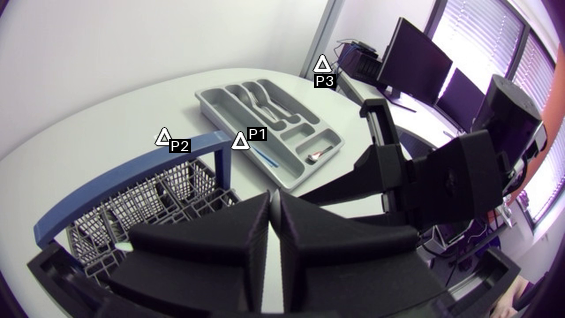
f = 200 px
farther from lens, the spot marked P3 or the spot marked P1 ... the spot marked P3
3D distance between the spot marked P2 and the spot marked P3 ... 48.4 inches
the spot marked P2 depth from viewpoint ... 16.9 inches
